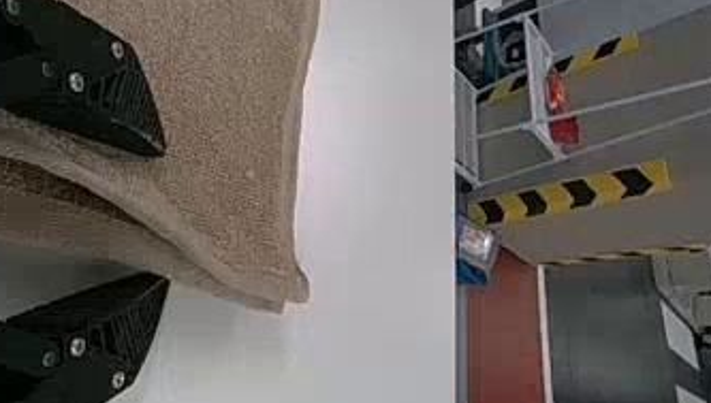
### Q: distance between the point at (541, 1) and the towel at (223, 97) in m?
2.56 m

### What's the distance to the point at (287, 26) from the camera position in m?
0.28 m

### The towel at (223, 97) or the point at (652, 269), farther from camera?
the point at (652, 269)

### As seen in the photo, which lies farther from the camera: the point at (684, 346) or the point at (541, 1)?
the point at (684, 346)

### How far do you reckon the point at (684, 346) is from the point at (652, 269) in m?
1.34 m

